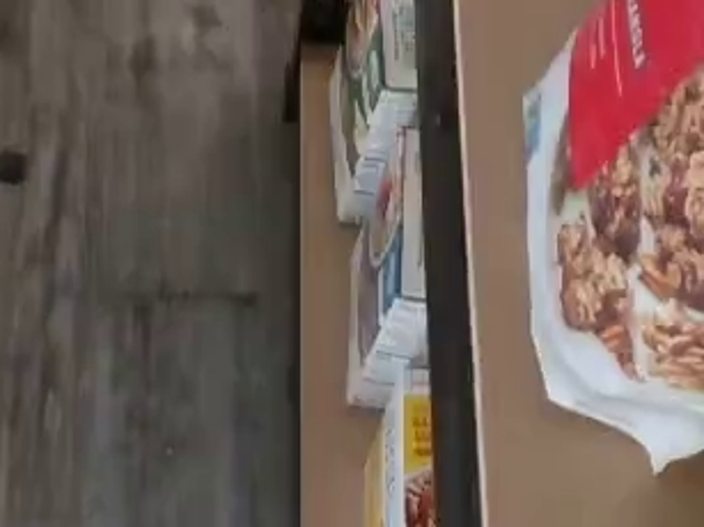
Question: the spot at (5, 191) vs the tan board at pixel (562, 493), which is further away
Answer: the spot at (5, 191)

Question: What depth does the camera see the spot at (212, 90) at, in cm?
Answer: about 124.7 centimeters

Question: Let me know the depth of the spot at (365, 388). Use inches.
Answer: about 40.0 inches

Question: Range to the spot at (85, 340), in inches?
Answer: about 44.4 inches

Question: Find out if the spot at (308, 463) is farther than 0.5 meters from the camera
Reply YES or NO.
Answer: YES

